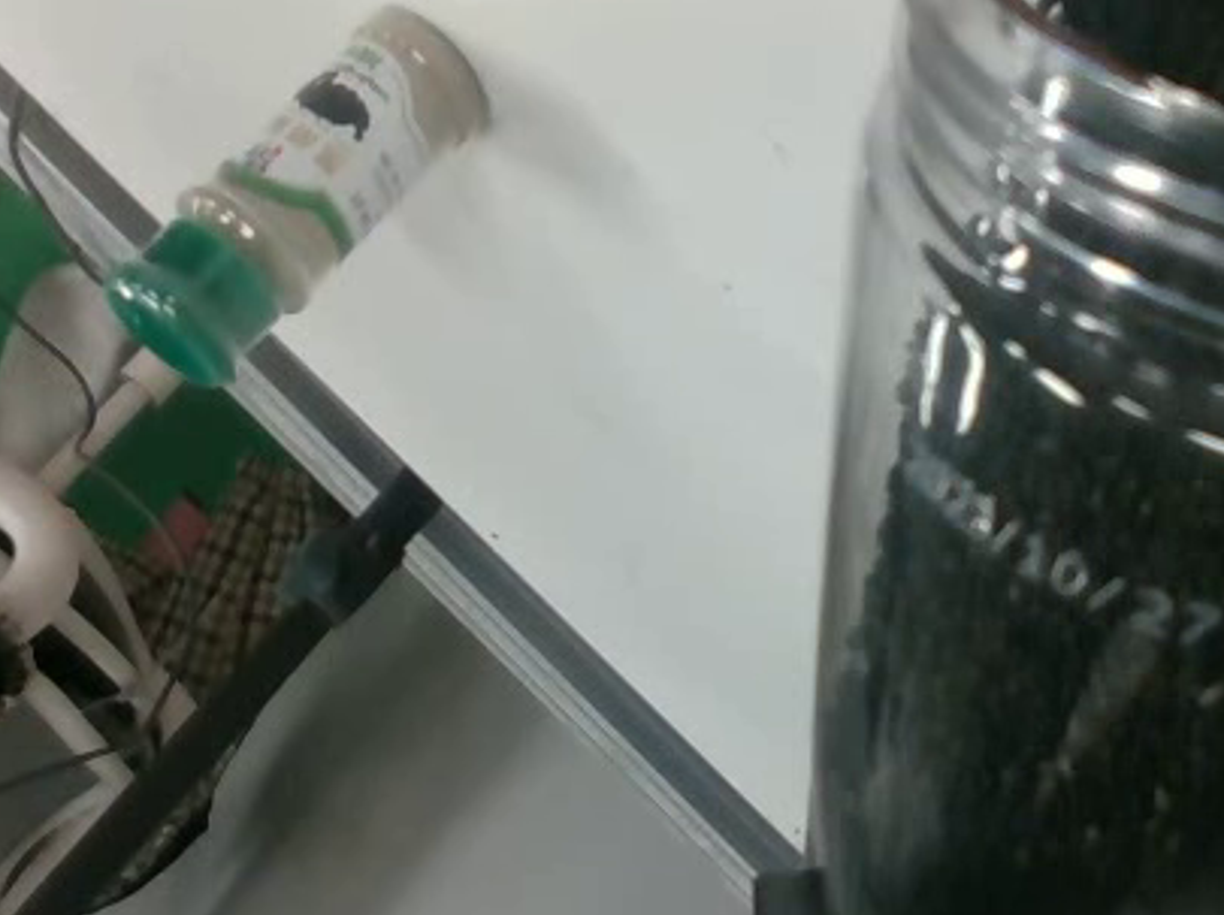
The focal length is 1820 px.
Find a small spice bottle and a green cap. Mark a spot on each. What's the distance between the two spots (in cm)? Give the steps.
Small spice bottle: at (255, 240), depth ≈ 43.8 cm
Green cap: at (194, 300), depth ≈ 42.9 cm
Offset in the image plane ≈ 2.0 cm
Depth offset = 43.8 - 42.9 = 0.9 cm
Distance = √(offset in the image plane² + depth offset²) = √(2.0² + 0.9²) = 2.2 cm
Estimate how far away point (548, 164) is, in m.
0.484
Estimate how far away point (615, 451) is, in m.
0.604
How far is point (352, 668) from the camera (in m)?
2.246
